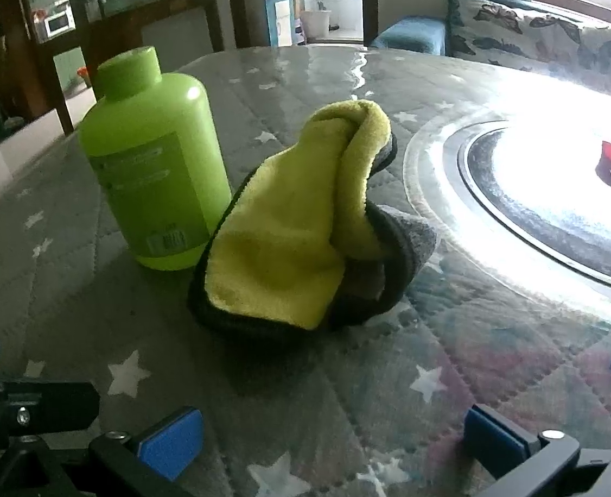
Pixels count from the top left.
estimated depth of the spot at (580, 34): 1265 mm
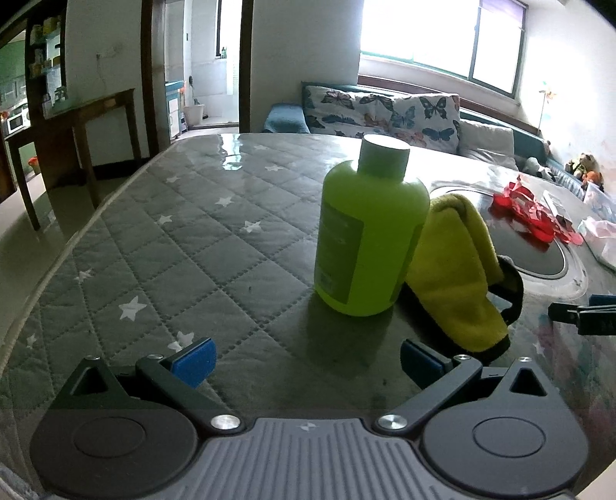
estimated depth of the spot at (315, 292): 221 mm
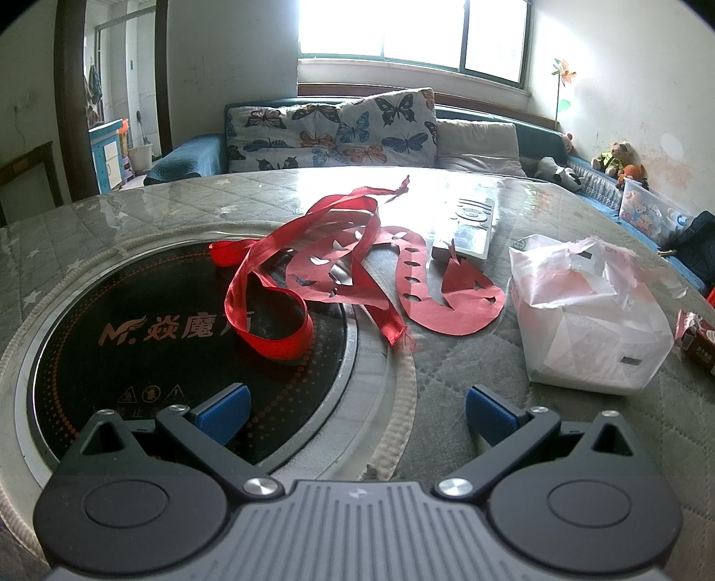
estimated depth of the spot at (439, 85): 2135 mm
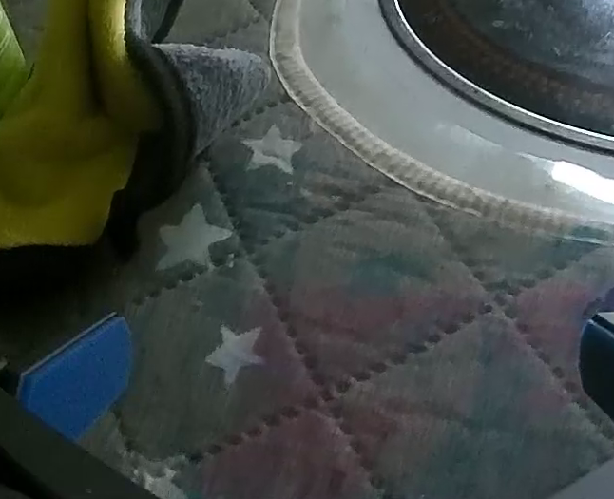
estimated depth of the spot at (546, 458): 155 mm
